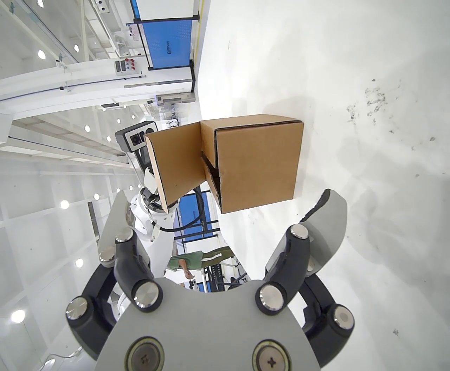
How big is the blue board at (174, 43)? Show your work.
Actual span ≈ 61.8 cm
Opposite edges: (148, 45), (190, 42)
Span in pixels = sqrt((190 - 148)^2 + (45 - 42)^2) = 42 px
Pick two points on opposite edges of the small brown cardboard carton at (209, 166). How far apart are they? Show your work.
Actual span ≈ 14.0 cm
Opposite edges: (154, 173), (298, 157)
Span in pixels = sqrt((298 - 154)^2 + (173 - 157)^2) = 145 px
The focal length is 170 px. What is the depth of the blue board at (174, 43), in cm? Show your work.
Depth = focal length * actual span / span in pixels = 170 * 61.8 / 42 = 250.1 cm
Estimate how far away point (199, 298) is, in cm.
5.9
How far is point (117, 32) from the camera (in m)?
3.823
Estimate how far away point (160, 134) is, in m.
0.153
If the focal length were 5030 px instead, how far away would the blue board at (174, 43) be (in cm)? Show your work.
Depth = focal length * actual span / span in pixels = 5030 * 61.8 / 42 = 7401.3 cm
